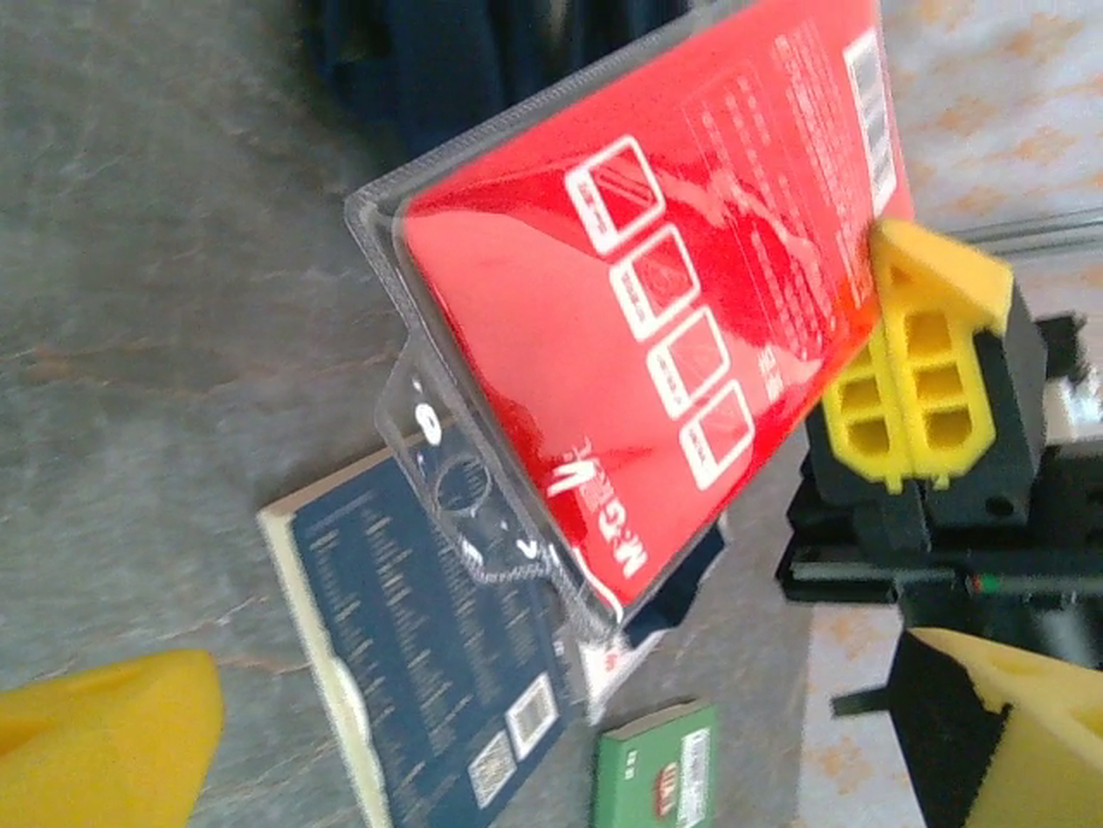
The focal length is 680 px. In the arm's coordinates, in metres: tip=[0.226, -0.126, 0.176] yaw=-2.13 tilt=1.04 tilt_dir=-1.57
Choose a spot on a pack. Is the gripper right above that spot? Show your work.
Pack: pixel (690, 294)
Spot straight below the gripper: (76, 555)
Gap right in the picture ~ 0.039 m
Gap up in the picture ~ 0.057 m
Picture right, in the arm's axes = (cos(yaw), sin(yaw)) = (cos(-2.13), sin(-2.13)) = (-0.531, -0.848)
Picture up, in the arm's axes = (-sin(yaw), cos(yaw)) = (0.848, -0.531)
Move = gap right * picture right + gap up * picture up = 0.039 * (-0.531, -0.848) + 0.057 * (0.848, -0.531) = (0.028, -0.063) m
Goal = tip + move = (0.226, -0.126) + (0.028, -0.063) = (0.254, -0.189) m
Length of the move = sqrt(0.028**2 + (-0.063)**2) = 0.069 m
Lined up (within 0.02 m)? 0.069 >= 0.02, so no
